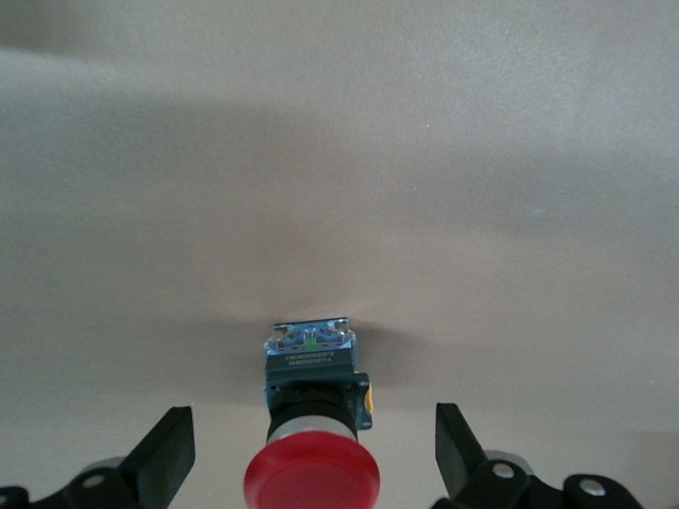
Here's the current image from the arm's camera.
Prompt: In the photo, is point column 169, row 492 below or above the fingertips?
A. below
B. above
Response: A

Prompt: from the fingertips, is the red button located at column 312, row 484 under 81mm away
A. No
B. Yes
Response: B

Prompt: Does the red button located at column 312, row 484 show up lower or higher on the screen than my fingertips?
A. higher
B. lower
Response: B

